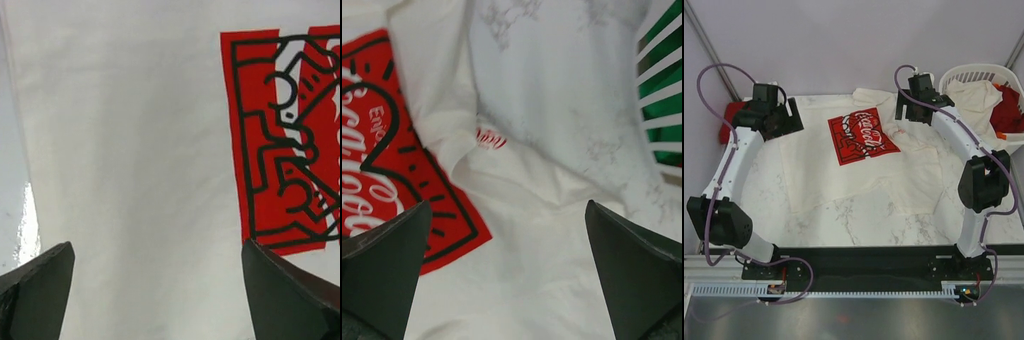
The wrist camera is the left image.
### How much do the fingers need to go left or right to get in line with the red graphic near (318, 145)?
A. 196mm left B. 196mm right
B.

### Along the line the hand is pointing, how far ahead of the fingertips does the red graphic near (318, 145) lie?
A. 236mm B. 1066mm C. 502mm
A.

